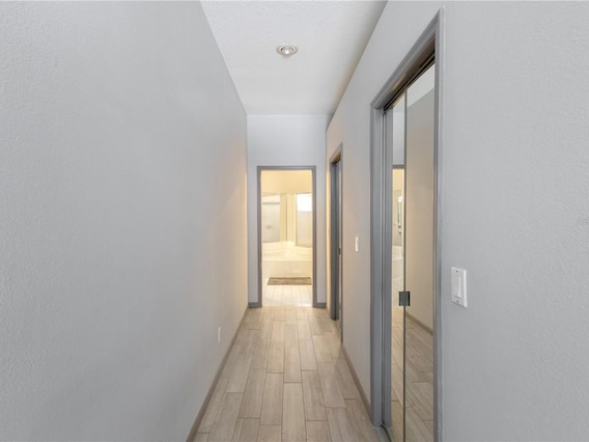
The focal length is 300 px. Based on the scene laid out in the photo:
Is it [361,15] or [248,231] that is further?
[248,231]

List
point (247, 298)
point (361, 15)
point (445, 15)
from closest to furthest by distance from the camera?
point (445, 15) < point (361, 15) < point (247, 298)

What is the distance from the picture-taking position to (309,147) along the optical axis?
4.30m

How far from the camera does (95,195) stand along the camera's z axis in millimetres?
869

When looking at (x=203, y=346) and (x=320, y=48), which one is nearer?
(x=203, y=346)

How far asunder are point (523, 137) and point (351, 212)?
1858 mm

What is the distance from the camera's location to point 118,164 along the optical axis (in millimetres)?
993

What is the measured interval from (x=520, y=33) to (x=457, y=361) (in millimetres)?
924

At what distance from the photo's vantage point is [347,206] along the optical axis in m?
2.70

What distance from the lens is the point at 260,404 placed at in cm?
217

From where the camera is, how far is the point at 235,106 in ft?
10.9

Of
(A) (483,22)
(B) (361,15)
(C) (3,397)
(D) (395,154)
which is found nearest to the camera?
(C) (3,397)

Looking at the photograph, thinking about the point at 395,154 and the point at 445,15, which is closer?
the point at 445,15

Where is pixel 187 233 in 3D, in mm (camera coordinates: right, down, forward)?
(-606, 72, 1685)

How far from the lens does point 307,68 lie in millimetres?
2894

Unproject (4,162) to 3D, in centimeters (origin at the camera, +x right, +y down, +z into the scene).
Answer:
(-58, -12, 58)

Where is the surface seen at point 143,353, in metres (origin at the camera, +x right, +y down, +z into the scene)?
(-0.59, 0.52, 1.17)

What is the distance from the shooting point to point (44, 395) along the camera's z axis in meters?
0.68

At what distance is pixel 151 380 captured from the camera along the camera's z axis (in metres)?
1.24

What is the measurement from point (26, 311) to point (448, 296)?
1178 millimetres

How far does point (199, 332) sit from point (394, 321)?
120 cm

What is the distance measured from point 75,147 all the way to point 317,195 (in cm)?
363

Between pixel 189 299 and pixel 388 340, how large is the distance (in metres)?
1.23
